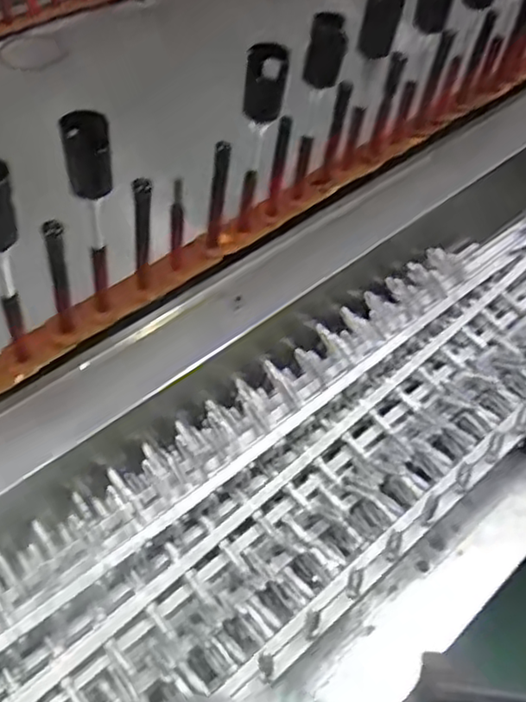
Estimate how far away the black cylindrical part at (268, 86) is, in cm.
68.2
